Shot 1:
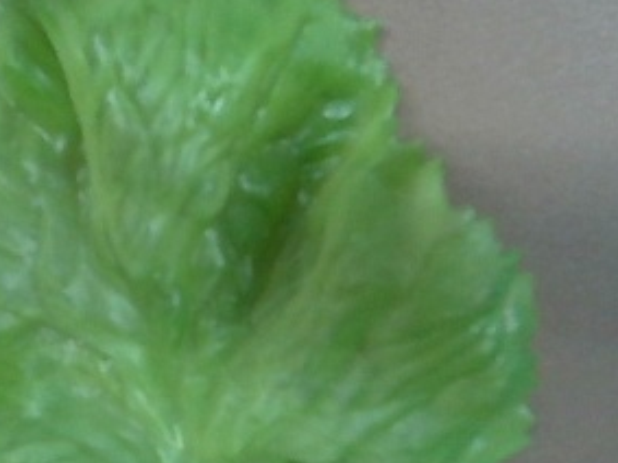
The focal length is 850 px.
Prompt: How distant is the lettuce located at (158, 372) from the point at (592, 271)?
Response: 73 millimeters.

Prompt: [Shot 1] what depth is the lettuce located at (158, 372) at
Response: 122 millimeters.

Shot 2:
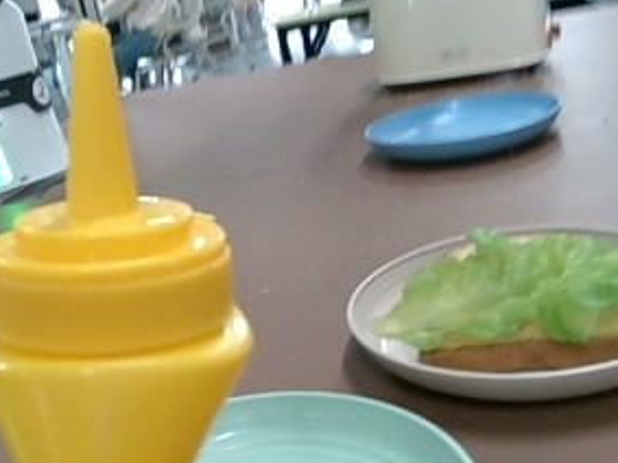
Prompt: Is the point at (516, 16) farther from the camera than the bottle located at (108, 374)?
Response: Yes.

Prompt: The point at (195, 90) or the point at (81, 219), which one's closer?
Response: The point at (81, 219).

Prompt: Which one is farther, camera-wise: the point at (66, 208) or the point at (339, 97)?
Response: The point at (339, 97).

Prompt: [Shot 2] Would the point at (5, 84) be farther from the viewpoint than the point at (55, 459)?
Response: Yes.

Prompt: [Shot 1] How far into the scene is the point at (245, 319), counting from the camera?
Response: 123 millimeters.

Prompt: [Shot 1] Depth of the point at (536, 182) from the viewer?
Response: 141 millimeters.

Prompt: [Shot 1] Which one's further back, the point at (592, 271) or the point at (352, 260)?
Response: The point at (592, 271).

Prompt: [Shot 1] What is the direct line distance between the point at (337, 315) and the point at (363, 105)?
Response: 31 millimeters.

